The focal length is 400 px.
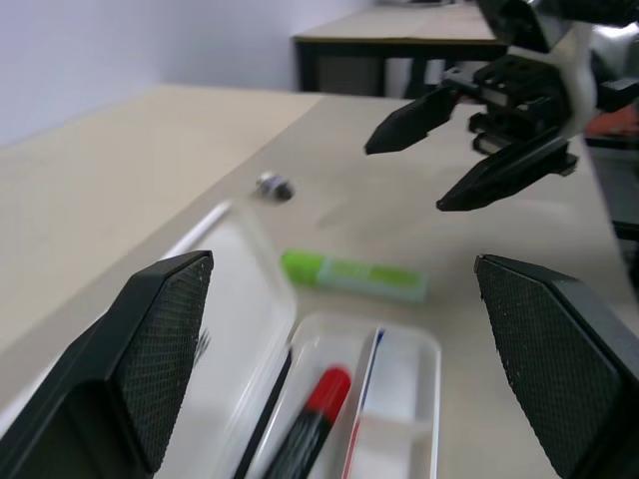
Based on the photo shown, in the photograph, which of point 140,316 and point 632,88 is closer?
point 140,316

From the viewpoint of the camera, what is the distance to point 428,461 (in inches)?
6.85

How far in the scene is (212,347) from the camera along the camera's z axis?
18.6 centimetres

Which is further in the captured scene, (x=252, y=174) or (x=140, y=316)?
(x=252, y=174)

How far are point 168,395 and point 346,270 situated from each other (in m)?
0.223

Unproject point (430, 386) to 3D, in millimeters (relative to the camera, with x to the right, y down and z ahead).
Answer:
(59, 76, 205)

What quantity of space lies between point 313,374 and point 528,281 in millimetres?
163

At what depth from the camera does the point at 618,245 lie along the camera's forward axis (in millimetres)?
307

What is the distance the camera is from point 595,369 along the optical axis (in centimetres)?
6.1

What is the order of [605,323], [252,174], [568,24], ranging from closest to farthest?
1. [605,323]
2. [568,24]
3. [252,174]

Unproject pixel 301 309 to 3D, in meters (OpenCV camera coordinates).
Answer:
(-0.012, 0.046, 0.264)

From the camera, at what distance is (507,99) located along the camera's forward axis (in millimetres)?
219

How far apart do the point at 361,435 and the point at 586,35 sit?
0.753ft

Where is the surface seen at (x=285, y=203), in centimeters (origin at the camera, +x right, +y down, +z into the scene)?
(-3.3, -3.8, 38.8)

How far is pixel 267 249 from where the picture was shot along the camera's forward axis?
0.228 m

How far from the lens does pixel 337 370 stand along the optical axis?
21.2 centimetres

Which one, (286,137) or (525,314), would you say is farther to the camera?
(286,137)

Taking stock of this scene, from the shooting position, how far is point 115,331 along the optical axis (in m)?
0.063

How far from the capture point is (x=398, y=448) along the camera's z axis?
18.5cm

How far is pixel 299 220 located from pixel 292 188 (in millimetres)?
58

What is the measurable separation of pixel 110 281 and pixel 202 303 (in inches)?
9.71

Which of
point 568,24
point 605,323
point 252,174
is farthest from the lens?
point 252,174

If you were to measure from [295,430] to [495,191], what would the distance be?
15.8cm
